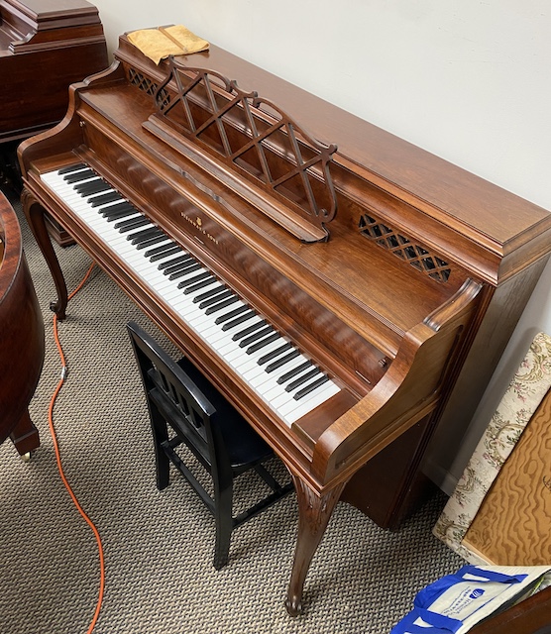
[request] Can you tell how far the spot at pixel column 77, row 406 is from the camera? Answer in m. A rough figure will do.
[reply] 3.5 meters
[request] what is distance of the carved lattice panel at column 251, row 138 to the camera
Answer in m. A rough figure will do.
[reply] 2.7 meters
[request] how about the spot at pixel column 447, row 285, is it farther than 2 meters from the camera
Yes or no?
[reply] yes
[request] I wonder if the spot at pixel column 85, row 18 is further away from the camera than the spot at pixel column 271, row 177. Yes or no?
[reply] yes
